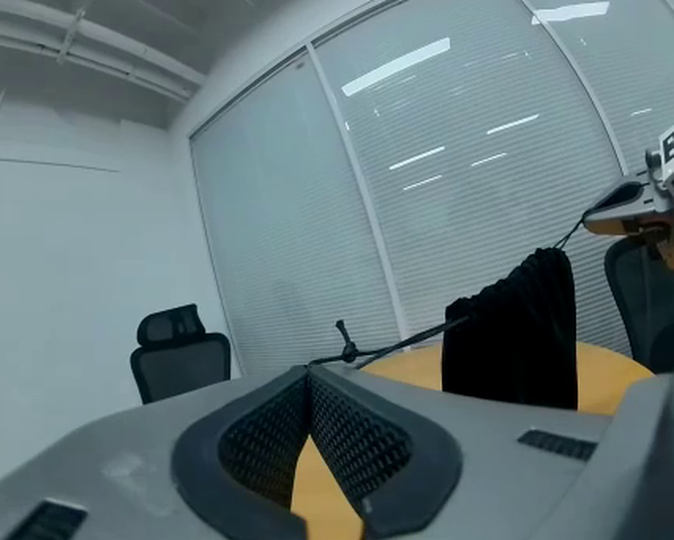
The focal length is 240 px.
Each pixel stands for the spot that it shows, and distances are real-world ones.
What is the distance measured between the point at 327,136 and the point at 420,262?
28.48 inches

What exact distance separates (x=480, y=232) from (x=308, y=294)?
81.6cm

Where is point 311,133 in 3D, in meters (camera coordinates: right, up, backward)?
(-0.111, 0.680, -1.071)

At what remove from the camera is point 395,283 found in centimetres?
102.5

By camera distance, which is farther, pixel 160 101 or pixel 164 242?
pixel 160 101

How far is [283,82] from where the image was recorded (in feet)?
3.55

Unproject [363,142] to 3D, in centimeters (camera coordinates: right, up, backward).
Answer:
(13.2, 56.6, -98.9)

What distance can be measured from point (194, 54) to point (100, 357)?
224.7 cm

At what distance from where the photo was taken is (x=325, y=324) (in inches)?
46.47

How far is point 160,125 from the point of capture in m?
1.38

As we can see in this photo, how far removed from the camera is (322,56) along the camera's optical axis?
978 mm

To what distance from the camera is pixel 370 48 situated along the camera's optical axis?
89.2cm

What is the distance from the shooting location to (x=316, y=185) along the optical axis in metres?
1.10

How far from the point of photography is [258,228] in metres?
1.26

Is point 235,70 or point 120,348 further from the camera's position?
point 235,70

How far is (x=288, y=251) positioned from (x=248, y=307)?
44.9cm

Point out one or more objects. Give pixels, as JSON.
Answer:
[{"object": "bag", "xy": [513, 330]}, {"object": "string", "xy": [409, 340]}]

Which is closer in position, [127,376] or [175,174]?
[127,376]
